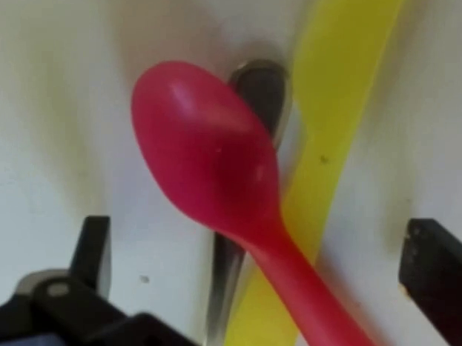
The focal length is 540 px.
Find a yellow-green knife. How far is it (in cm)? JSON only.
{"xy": [340, 58], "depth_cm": 15.3}
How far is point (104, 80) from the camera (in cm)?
15.3
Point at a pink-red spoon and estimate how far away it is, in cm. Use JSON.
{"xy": [208, 139], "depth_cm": 14.7}
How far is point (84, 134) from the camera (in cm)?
15.6
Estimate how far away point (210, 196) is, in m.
0.15
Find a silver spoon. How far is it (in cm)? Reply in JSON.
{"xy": [263, 91], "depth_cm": 15.4}
